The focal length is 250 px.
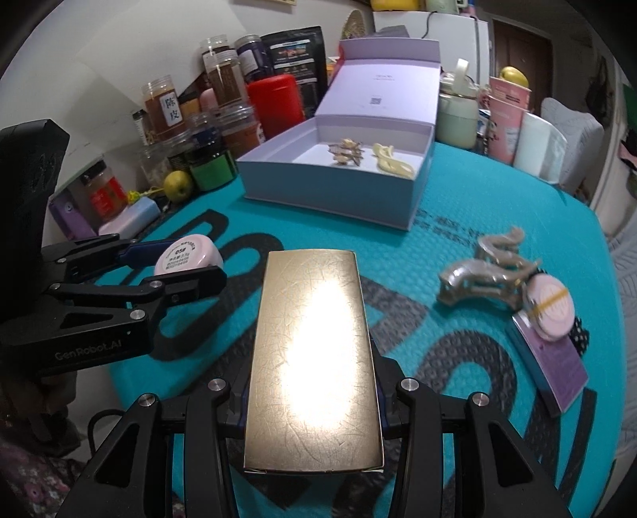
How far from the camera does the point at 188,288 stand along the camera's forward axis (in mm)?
120

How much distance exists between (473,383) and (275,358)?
0.14 m

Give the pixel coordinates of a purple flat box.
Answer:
[557,371]

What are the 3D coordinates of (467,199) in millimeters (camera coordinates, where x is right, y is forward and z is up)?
(197, 261, 93)

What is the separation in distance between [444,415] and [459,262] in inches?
4.93

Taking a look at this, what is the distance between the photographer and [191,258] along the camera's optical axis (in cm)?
14.1

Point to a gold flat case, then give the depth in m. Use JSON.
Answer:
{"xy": [313, 359], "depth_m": 0.086}

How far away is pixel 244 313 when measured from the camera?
0.19 m

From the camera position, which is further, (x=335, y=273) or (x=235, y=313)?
(x=235, y=313)

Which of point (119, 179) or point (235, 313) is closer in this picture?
point (235, 313)

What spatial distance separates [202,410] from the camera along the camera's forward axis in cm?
6.3

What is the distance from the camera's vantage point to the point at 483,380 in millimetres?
126

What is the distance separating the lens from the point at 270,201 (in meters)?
0.30

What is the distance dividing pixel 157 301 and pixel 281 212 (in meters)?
0.20

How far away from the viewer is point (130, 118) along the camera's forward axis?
312mm

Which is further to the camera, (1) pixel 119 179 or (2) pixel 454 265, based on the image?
(1) pixel 119 179

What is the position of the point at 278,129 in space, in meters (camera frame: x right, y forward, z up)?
(-0.064, 0.397, 0.263)

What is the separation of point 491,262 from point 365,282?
10.7 centimetres

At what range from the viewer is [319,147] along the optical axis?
416 millimetres
